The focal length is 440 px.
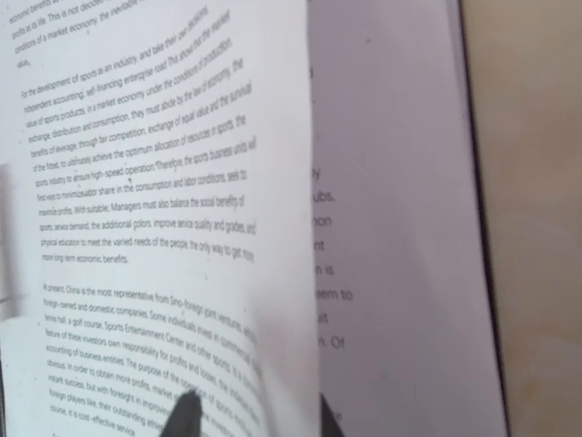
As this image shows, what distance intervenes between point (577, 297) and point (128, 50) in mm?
147

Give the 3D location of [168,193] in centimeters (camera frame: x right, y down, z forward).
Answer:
(-4.3, -0.8, 14.7)

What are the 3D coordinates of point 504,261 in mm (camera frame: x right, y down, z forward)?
(48, 9, 106)

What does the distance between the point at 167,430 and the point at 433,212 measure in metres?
0.07

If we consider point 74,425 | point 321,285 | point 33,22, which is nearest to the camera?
point 321,285

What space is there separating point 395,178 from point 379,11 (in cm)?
3.9

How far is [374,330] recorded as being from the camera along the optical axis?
4.77 inches

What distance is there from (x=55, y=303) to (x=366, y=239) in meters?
0.15

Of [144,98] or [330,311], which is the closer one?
[330,311]

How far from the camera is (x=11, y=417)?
227mm

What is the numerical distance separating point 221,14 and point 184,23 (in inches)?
0.62

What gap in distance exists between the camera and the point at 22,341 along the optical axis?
20.8cm

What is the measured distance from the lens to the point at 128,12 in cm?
14.5

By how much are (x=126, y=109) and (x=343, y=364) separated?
109 millimetres

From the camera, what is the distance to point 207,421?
151 mm

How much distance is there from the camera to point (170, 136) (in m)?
0.14

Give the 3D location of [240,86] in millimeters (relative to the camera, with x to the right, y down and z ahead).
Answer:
(-15, -36, 123)

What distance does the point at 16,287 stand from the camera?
20.3 centimetres

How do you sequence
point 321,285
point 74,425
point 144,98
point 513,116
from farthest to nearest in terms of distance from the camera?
point 74,425 > point 144,98 > point 321,285 > point 513,116

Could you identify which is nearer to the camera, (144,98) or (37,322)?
(144,98)

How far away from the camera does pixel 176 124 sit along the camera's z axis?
0.461ft

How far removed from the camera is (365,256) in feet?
0.39
